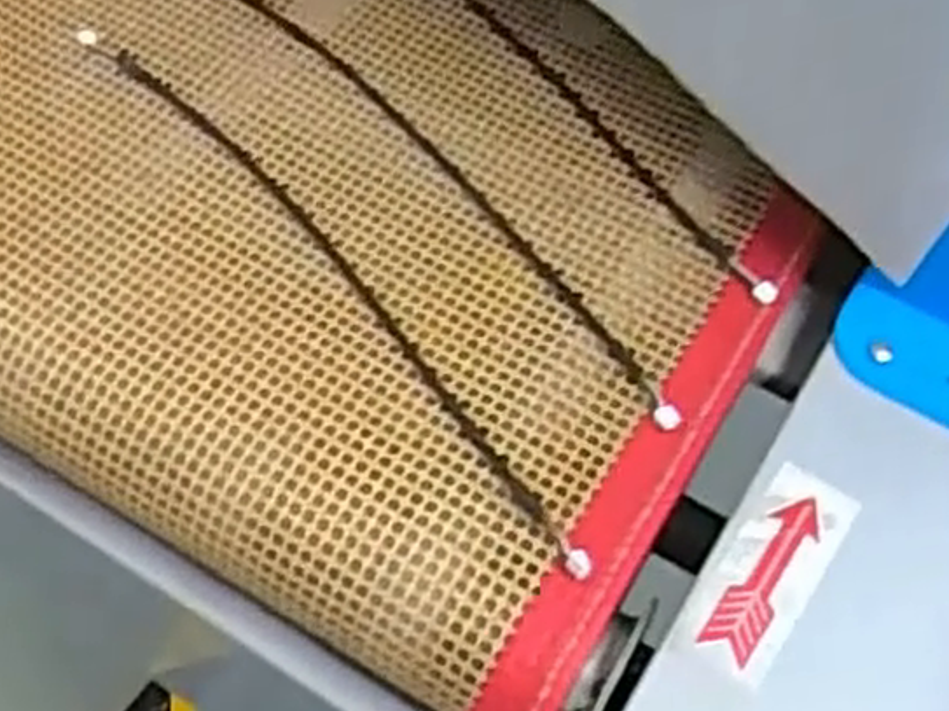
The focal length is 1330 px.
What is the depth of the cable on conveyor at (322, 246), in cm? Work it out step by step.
Opposite edges: (89, 27), (590, 569)
True size ≈ 25.0 cm
Apparent size = √((590 − 89)² + (569 − 27)²) = 738 px
Distance = focal length × true size ÷ apparent size = 1330 × 25.0 ÷ 738 = 45.1 cm
